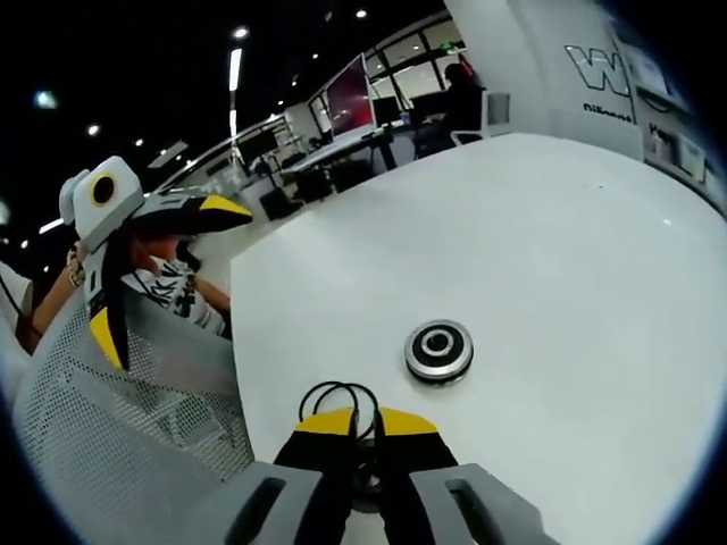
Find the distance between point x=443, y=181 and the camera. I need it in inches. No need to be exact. approx. 15 inches
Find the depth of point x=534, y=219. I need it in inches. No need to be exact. approx. 9 inches
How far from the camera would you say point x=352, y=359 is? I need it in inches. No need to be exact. approx. 7 inches
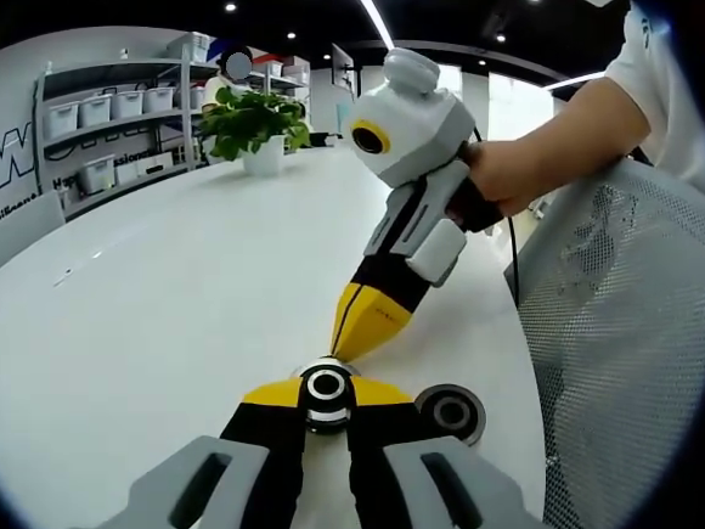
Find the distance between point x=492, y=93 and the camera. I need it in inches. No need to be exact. approx. 158 inches
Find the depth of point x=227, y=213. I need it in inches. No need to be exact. approx. 17 inches
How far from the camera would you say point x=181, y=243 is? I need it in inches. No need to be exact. approx. 12 inches
